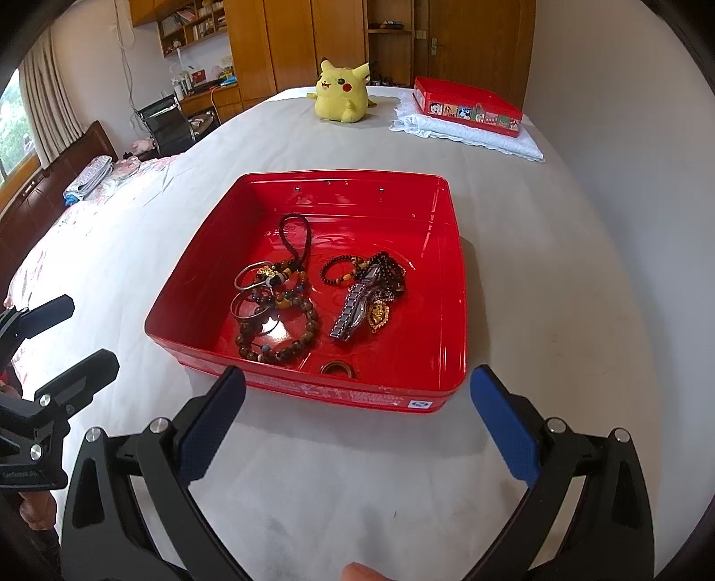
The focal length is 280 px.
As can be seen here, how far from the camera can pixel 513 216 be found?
13.36 inches

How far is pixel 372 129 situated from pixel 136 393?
2.044 ft

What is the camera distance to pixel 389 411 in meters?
0.201

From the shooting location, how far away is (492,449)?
0.572 feet

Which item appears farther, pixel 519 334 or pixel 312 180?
pixel 312 180

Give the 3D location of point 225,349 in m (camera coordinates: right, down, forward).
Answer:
(-0.128, 0.054, 0.238)

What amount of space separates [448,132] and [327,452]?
0.592m

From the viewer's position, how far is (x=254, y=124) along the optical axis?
604mm

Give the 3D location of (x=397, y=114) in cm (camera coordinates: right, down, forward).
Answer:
(9.5, -44.0, 56.8)

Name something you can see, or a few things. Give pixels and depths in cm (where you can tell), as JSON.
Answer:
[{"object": "gold pendant", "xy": [378, 315], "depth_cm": 24.8}, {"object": "small ring", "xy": [336, 369]}, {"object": "silver watch", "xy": [353, 309], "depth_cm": 23.8}, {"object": "brown bead bracelet", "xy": [286, 344]}]

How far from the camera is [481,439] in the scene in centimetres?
18.0

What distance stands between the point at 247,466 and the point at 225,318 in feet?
0.487

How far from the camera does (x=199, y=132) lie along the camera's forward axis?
1755mm

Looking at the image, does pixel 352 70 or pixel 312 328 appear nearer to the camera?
pixel 312 328

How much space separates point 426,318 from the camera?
0.818 ft

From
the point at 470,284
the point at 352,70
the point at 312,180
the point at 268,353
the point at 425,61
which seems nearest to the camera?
the point at 268,353

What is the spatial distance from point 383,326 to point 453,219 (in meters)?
0.116

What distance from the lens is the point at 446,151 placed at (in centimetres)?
45.8
